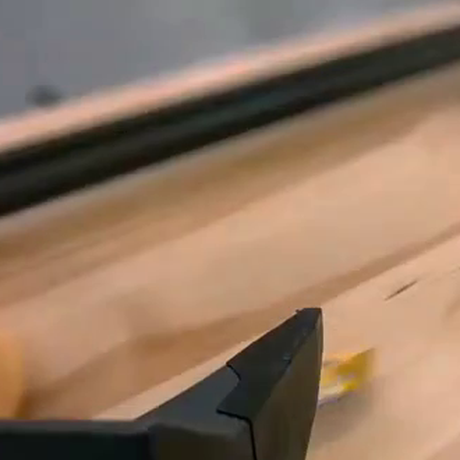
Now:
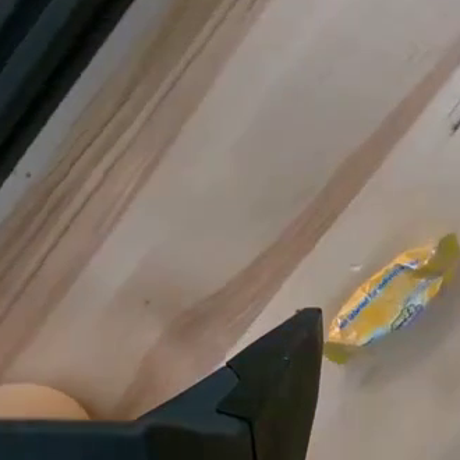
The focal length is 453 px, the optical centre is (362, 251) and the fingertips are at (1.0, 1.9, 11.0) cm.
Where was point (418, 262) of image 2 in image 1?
[342, 361]
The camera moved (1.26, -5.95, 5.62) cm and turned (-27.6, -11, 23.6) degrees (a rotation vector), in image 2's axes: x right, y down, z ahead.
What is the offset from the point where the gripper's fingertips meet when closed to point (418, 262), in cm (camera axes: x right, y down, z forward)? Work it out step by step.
In image 1: (342, 361)
Lens distortion: small
Without the rotation = (342, 361) rotated by (27.6, 11, -23.6) degrees = (430, 124)
Parallax in y = 124 − 262 = -138 px
Pixels from centre = 124 − 251 = -127 px
Depth = (focal length × move down − pixels from centre × move ahead) ÷ parallax = (453 × (-5.95) − (-127) × 5.62) ÷ (-138) = (-2695.35 − (-713.74)) ÷ (-138) = -1981.61 ÷ (-138) = 14.4 cm
Right of the camera = (x − centre x) × depth ÷ focal length = (418 − 362) × 14.4 ÷ 453 = 1.8 cm
Down from the camera = (y − centre y) × depth ÷ focal length = (262 − 251) × 14.4 ÷ 453 = 0.3 cm
Offset = (right, down, depth) − fingertips = (1.8, 0.3, 14.4) − (1.0, 1.9, 11.0) = (0.8, -1.6, 3.4) cm
Between the fingers? no
